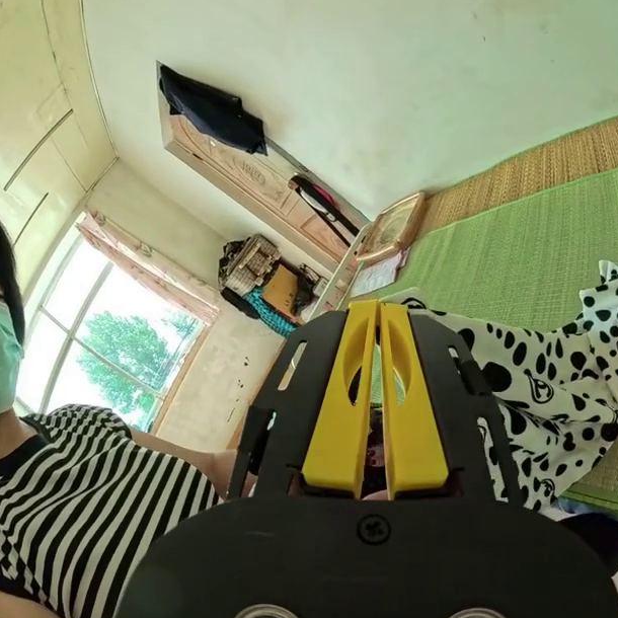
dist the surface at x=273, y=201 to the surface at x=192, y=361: 2.28m.
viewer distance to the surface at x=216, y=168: 2.36m.
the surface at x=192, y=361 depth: 3.51m.
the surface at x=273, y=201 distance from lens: 2.31m.
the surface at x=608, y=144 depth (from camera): 0.39m.
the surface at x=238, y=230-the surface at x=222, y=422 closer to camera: The surface at x=238, y=230.
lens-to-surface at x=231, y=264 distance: 2.91m.
